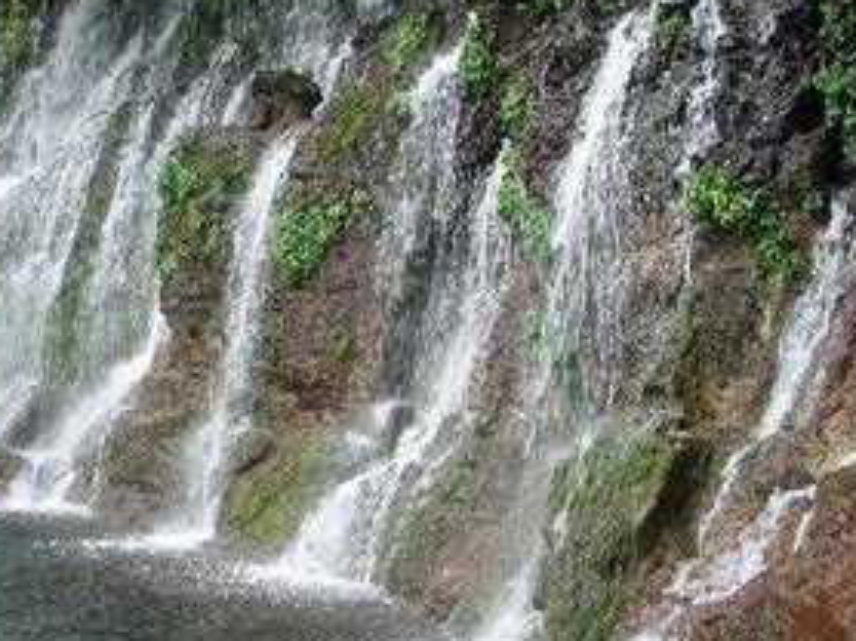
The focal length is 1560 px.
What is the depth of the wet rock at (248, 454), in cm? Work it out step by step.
Opposite edges: (230, 473), (269, 433)
Real size ≈ 37.7 cm
Size in pixels = √((269 − 230)² + (473 − 433)²) = 56 px
Depth = focal length × real size ÷ size in pixels = 1560 × 37.7 ÷ 56 = 1050.2 cm
